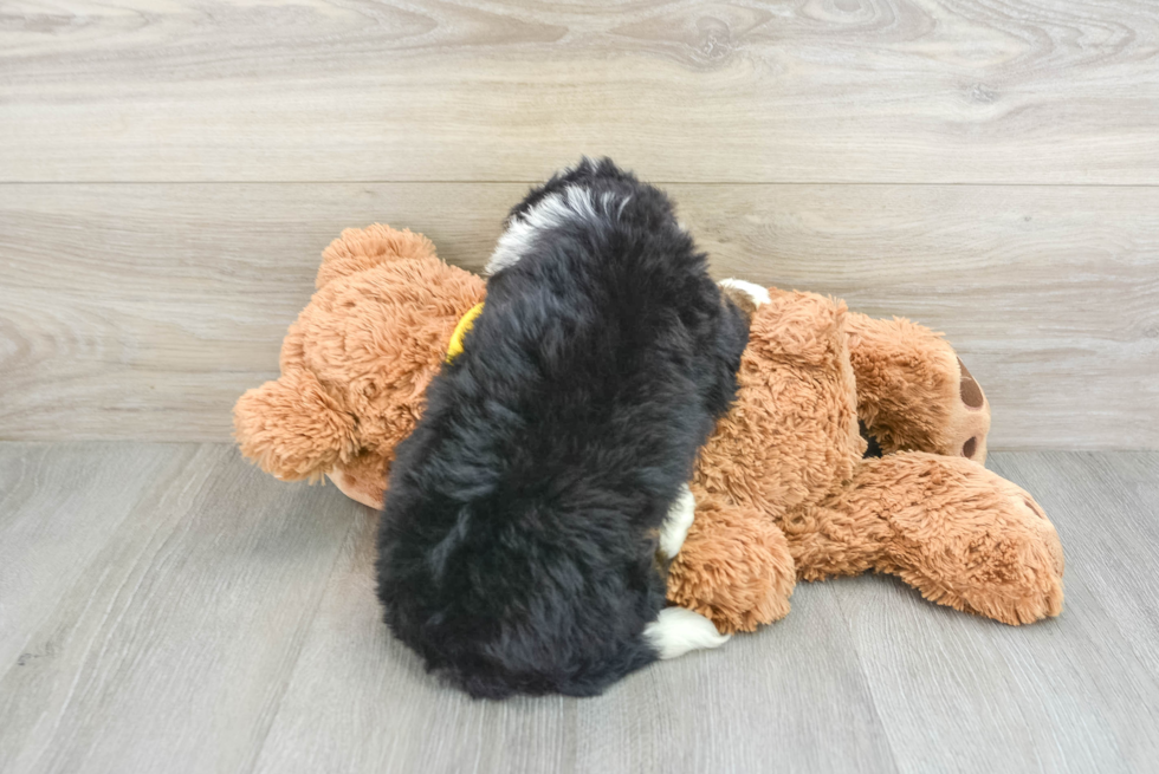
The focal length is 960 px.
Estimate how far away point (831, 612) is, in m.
0.621
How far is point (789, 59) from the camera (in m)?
0.654
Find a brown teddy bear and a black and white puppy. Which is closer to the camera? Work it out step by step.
Brown teddy bear: at (749, 461), depth: about 61.4 cm
Black and white puppy: at (562, 451), depth: about 51.8 cm
Depths: 51.8 < 61.4
Closer: black and white puppy
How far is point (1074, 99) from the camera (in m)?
0.662
